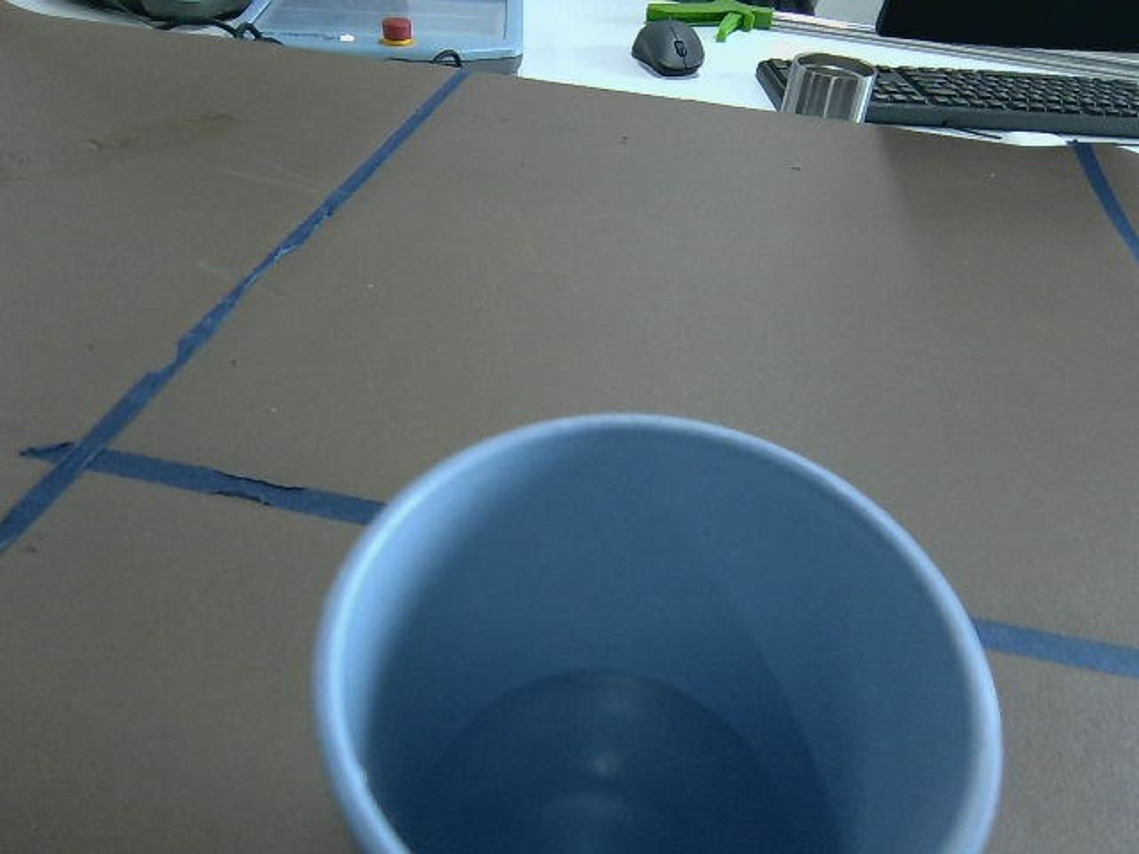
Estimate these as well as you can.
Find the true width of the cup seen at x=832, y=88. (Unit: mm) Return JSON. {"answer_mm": 56}
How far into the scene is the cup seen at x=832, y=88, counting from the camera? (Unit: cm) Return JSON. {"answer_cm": 55.4}
